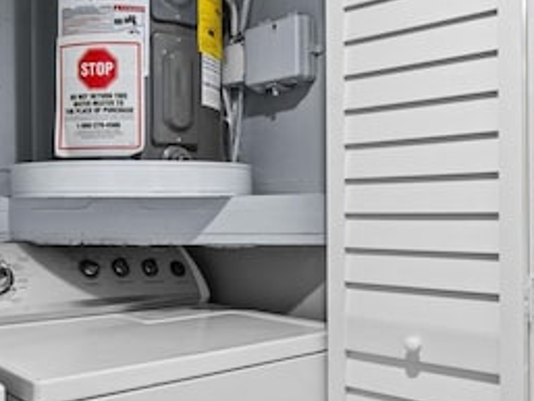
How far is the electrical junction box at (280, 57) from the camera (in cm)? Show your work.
Edges: (282, 16), (282, 88)
Physical span ~ 17.9 cm
Span in pixels = 88 - 16 = 72 px
Focal length ~ 660 px
Depth = focal length * physical span / span in pixels = 660 * 17.9 / 72 = 164.1 cm
